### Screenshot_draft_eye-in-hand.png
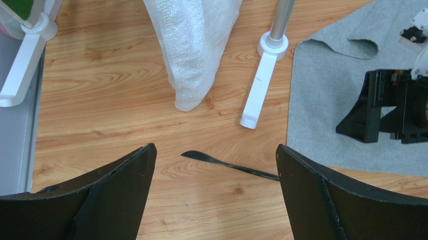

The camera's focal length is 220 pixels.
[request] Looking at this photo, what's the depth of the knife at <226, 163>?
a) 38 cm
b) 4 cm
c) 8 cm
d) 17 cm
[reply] a
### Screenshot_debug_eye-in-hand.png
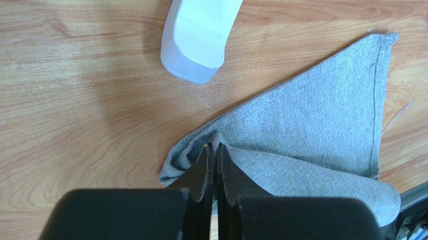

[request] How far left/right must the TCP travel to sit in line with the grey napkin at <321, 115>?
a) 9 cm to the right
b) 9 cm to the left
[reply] a
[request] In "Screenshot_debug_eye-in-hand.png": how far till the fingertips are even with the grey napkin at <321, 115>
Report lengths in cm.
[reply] 5 cm
